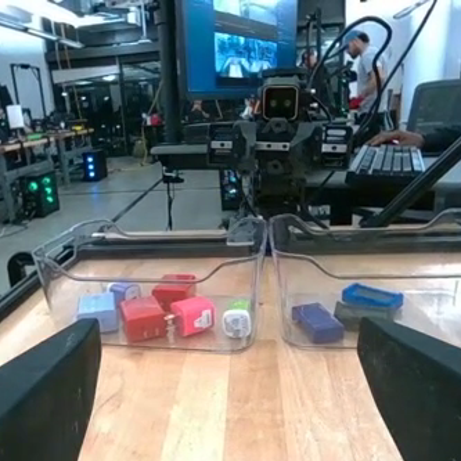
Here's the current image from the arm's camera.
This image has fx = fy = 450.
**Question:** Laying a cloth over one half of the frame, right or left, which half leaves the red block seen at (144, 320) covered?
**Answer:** Left

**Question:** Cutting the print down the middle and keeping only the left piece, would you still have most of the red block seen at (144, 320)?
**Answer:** Yes

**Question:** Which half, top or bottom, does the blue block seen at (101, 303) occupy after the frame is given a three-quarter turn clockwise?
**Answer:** Bottom

